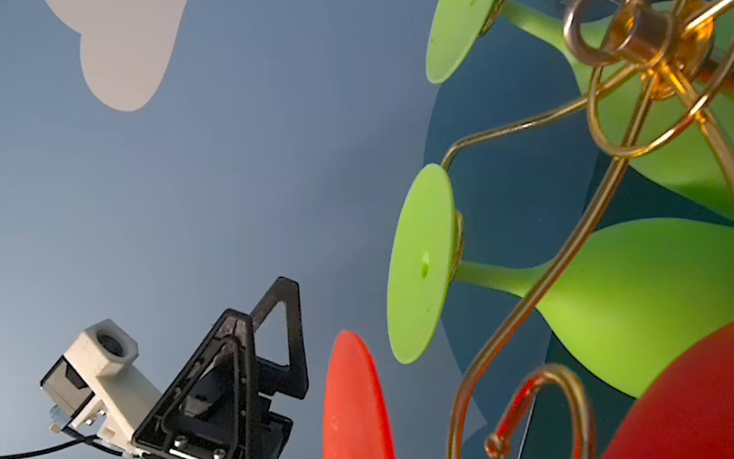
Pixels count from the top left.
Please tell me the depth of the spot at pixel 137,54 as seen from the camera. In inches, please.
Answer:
26.5in.
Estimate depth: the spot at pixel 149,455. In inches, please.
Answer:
14.1in.
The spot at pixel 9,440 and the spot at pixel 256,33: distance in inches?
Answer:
19.2in.
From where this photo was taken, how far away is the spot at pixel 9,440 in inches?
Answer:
25.8in.
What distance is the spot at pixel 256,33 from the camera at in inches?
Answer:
27.6in.
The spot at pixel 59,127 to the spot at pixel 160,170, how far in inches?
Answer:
4.2in.
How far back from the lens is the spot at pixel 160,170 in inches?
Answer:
26.8in.
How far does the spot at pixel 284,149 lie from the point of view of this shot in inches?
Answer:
28.1in.
